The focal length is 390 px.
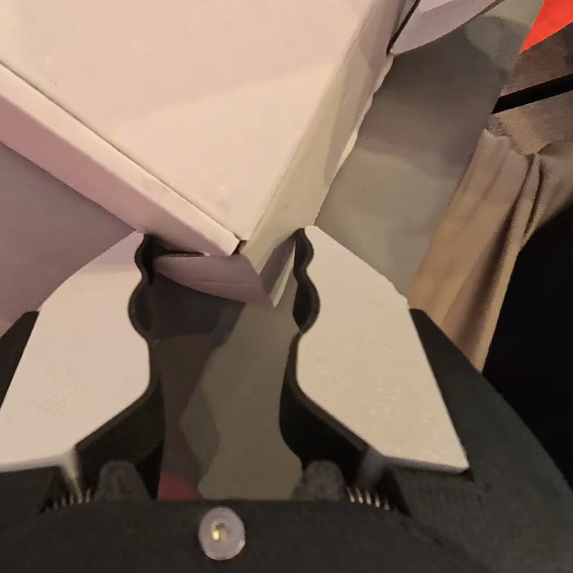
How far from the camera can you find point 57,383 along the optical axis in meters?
0.068

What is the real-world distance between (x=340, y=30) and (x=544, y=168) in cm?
26.5

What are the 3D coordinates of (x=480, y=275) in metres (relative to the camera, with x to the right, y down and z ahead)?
(0.118, -0.009, 0.274)

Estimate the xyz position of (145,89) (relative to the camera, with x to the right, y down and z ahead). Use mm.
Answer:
(-34, -46, 84)

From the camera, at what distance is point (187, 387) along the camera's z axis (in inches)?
6.03

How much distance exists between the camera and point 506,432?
0.240 ft

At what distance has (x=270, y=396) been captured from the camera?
17.6 cm

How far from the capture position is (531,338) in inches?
9.41

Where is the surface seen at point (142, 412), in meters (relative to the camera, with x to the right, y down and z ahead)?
(-0.027, 0.022, 0.067)

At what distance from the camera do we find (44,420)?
6.2 centimetres

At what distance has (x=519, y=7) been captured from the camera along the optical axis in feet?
0.880

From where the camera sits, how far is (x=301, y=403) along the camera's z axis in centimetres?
7.2

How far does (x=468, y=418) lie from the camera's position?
0.075 m
